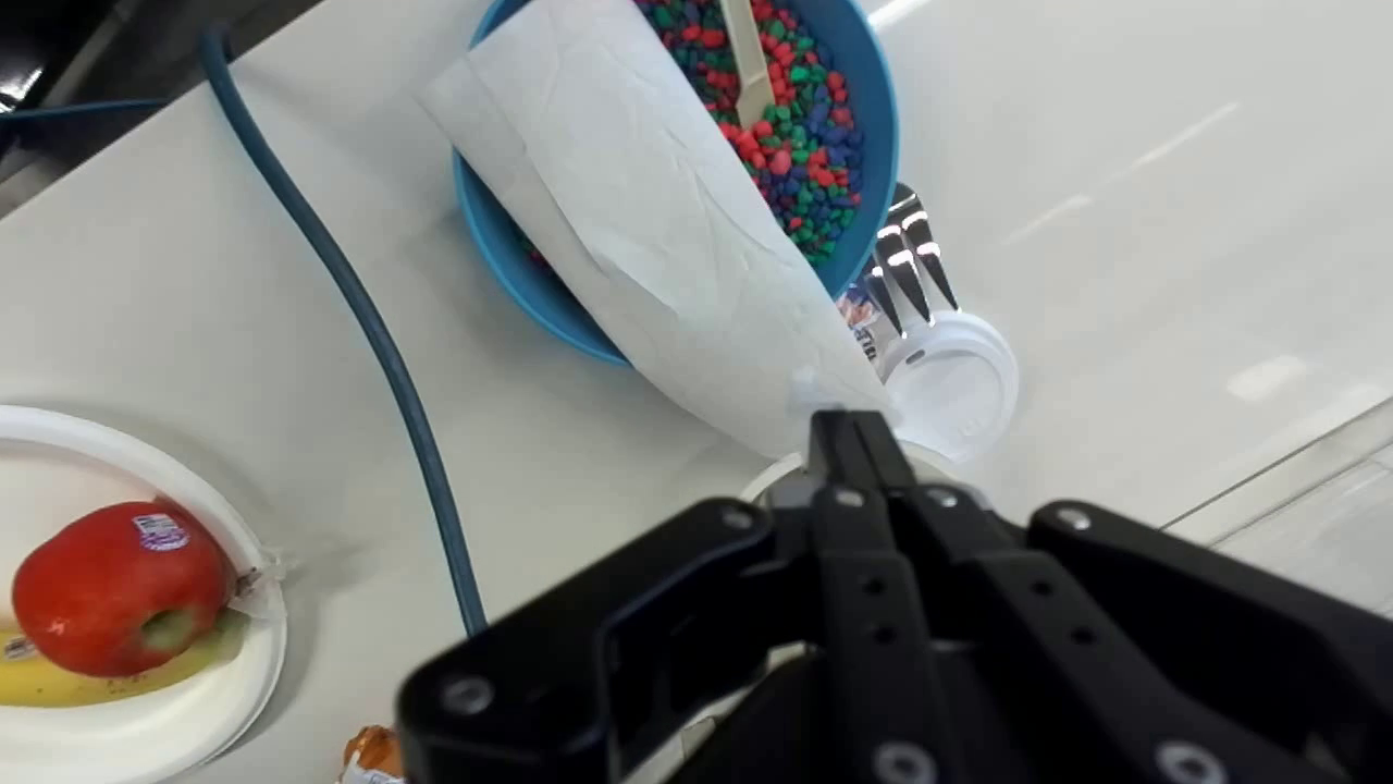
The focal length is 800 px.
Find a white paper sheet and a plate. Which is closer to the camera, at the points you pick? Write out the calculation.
White paper sheet: pixel (568, 110), depth ≈ 29.4 cm
Plate: pixel (74, 466), depth ≈ 38.6 cm
Depths: 29.4 < 38.6
Closer: white paper sheet
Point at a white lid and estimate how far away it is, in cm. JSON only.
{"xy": [950, 371], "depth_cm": 41.3}
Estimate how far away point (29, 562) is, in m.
0.350
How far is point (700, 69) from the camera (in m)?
0.326
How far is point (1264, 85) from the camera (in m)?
0.404
